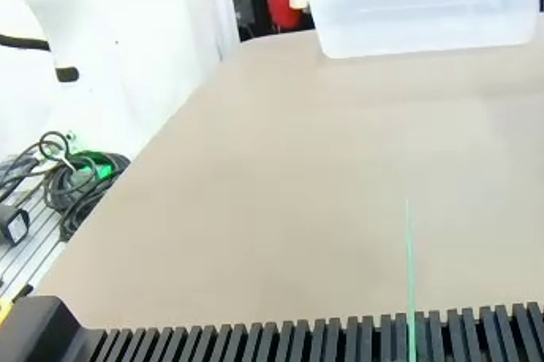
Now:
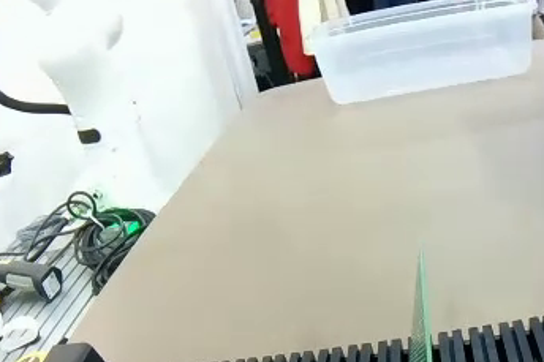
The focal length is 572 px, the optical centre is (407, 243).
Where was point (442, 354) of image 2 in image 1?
[452, 333]
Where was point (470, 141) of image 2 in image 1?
[470, 107]
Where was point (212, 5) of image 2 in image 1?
out of view
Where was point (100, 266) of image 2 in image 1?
[69, 210]
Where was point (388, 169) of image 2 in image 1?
[384, 129]
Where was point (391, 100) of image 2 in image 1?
[385, 58]
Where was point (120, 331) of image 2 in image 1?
[92, 283]
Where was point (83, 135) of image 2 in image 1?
[60, 73]
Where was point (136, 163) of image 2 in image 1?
[113, 105]
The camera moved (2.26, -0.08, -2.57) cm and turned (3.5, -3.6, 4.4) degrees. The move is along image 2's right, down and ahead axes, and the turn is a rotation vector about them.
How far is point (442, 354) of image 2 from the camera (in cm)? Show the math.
In image 1: (452, 333)
Lens distortion: small
Corrected for the turn = (452, 333) rotated by (-3.5, 3.6, -4.4) degrees = (497, 365)
Parallax in x = 497 - 442 = 55 px
Pixels from centre = 497 - 407 = 90 px
Depth = (focal length · move right - pixels from centre · move ahead) / parallax = (572 · 2.26 - 90 · (-2.57)) / 55 = (1292.72 - (-231.3)) / 55 = 1524.02 / 55 = 27.7 cm
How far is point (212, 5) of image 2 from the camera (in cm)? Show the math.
In image 1: out of view, so can't triangulate
Depth by eye ≈ 192.8 cm
